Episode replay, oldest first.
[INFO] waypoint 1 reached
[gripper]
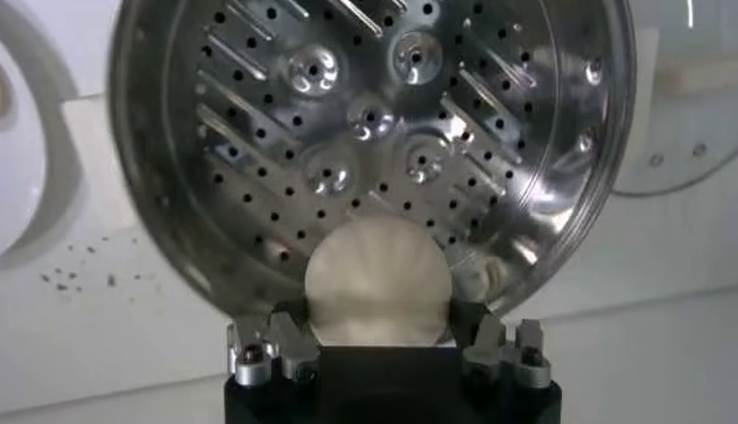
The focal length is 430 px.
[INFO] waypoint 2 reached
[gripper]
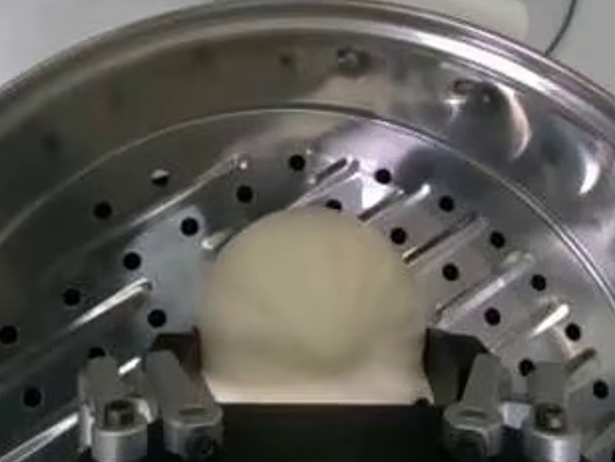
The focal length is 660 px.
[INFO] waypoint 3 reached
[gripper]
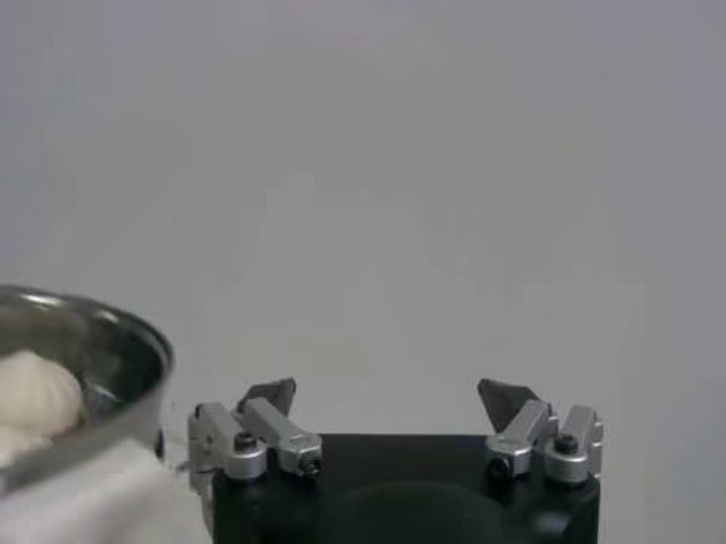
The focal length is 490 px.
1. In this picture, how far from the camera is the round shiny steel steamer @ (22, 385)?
336 mm
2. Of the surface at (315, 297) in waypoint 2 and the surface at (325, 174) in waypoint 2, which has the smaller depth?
the surface at (315, 297) in waypoint 2
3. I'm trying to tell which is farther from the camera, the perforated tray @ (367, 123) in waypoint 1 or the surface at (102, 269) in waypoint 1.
the surface at (102, 269) in waypoint 1
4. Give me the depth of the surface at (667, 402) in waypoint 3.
412 mm
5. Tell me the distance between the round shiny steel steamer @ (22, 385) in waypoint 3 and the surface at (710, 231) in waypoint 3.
529 mm
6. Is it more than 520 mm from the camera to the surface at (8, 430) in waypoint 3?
no
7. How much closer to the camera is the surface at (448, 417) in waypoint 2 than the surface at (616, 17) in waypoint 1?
80 mm
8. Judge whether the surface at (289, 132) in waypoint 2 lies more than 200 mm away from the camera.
yes
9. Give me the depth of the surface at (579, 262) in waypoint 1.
561 mm
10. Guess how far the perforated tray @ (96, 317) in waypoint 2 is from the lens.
235 mm
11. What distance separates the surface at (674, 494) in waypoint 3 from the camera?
415 mm
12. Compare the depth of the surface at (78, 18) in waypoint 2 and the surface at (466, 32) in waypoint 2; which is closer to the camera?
the surface at (466, 32) in waypoint 2
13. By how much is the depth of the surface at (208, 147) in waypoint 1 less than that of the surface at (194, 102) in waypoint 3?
292 mm
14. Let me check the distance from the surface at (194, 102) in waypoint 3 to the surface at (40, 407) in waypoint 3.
394 mm
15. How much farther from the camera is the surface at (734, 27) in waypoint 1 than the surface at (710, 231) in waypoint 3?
96 mm
